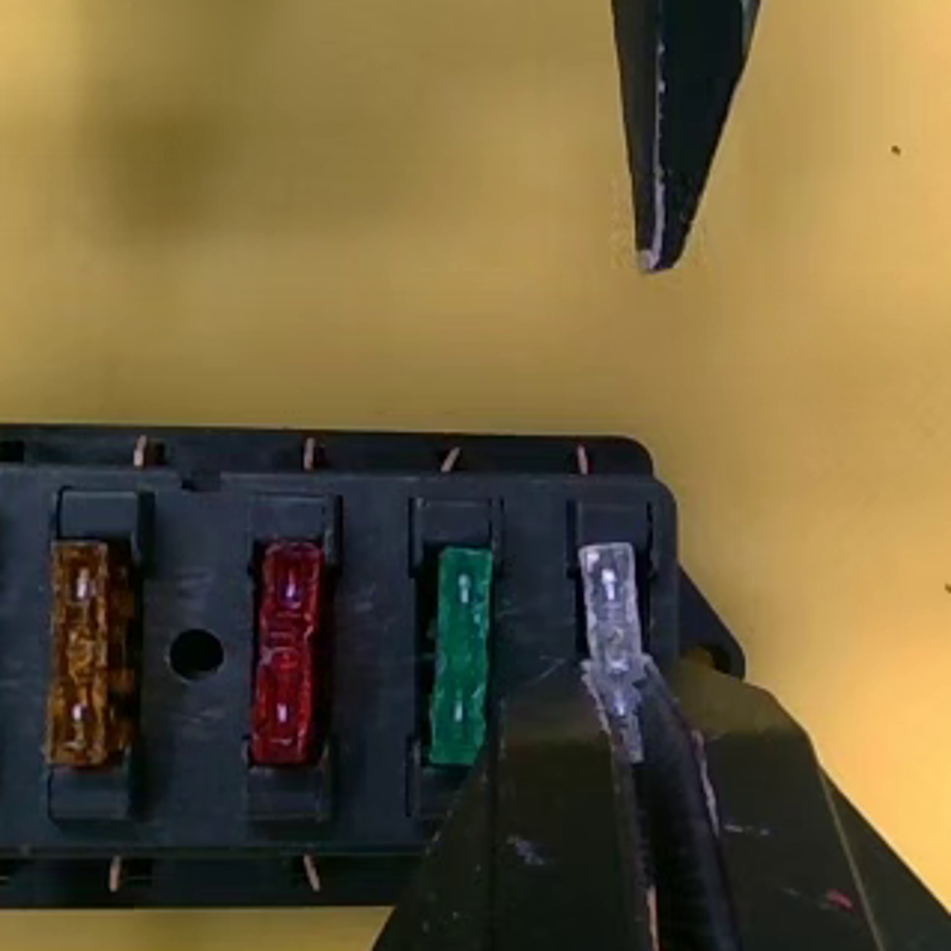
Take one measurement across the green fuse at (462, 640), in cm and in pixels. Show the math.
Actual size ≈ 2.1 cm
Edge pixels: (454, 765), (468, 548)
Size in the image = √((468 - 454)² + (765 - 548)²) = 217 px
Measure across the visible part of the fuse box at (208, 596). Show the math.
Actual size ≈ 5.2 cm
Edge pixels: (208, 430), (208, 904)
Size in the image = 904 - 430 = 474 px
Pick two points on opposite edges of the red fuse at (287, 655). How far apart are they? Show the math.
Actual size ≈ 2.1 cm
Edge pixels: (281, 765), (295, 542)
Size in the image = √((295 - 281)² + (765 - 542)²) = 223 px
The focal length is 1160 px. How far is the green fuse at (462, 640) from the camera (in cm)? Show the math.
Distance = focal length × actual size / size in the image = 1160 × 2.1 / 217 = 11.2 cm
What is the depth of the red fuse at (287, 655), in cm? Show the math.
Distance = focal length × actual size / size in the image = 1160 × 2.1 / 223 = 10.9 cm
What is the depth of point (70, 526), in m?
0.110
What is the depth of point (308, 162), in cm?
14.0
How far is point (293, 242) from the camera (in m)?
0.139
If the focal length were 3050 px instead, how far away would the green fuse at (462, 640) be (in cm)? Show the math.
Distance = focal length × actual size / size in the image = 3050 × 2.1 / 217 = 29.5 cm
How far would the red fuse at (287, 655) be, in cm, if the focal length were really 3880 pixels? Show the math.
Distance = focal length × actual size / size in the image = 3880 × 2.1 / 223 = 36.5 cm
